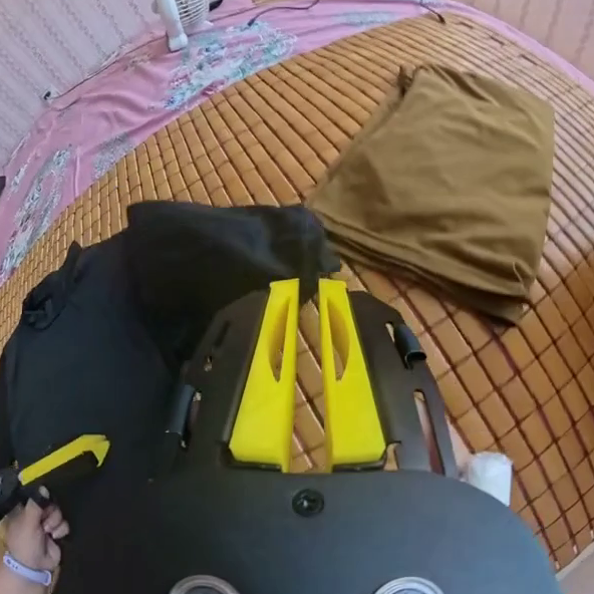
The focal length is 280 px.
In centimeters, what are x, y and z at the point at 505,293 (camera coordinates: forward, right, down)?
(18.2, 16.0, -0.1)

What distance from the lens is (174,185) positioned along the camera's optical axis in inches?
14.05

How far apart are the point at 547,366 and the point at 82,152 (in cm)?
88.7

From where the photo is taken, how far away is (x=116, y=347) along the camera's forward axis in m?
0.30

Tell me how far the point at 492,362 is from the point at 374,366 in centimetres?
18.5

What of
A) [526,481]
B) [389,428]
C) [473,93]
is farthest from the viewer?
[473,93]

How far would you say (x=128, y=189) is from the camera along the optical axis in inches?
15.33

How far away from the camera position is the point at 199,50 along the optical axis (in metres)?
0.52

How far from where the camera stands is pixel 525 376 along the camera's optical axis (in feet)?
0.60

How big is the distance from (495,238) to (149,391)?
36.5cm

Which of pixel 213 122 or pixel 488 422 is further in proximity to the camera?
pixel 213 122

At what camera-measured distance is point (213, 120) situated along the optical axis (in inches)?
15.11

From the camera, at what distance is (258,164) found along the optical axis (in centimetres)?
32.5

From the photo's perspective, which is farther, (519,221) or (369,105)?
(369,105)

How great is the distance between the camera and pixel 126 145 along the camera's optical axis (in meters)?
0.44

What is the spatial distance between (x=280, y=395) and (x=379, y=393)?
26 millimetres

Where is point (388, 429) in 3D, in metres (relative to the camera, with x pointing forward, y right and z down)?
(0.062, 0.022, 0.032)

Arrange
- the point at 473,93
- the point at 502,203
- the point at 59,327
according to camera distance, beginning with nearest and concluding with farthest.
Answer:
the point at 502,203, the point at 473,93, the point at 59,327

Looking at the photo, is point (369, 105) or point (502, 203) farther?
point (369, 105)

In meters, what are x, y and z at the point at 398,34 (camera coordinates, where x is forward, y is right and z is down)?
(0.360, 0.183, -0.481)

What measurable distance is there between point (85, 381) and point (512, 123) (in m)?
0.61

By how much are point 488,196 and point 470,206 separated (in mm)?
26

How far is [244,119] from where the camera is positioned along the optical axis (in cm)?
36.4
